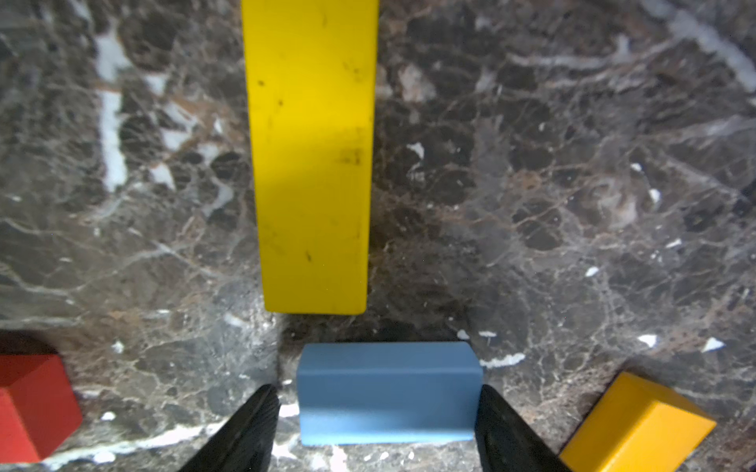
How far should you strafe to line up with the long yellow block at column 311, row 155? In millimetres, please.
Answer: Left 16 millimetres
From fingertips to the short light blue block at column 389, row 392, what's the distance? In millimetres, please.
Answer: ~19 millimetres
